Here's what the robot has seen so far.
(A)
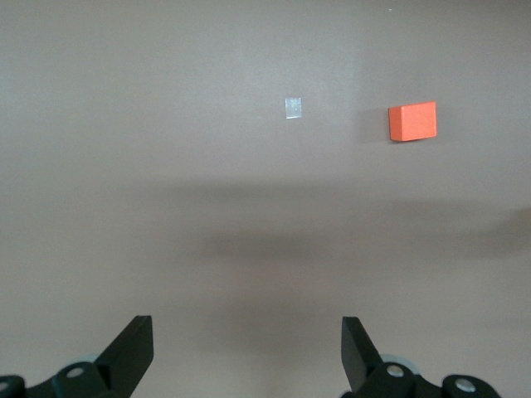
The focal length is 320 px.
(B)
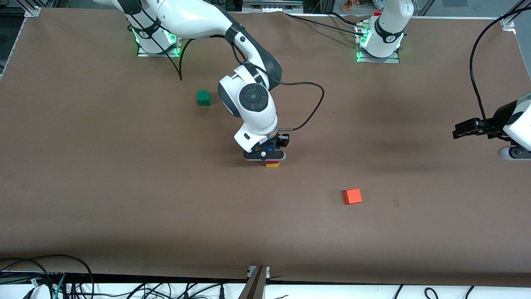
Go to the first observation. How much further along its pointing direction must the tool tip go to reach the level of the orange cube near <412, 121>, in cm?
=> 30.2
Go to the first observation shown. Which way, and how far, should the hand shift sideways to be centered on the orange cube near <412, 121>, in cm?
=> 21.4 right
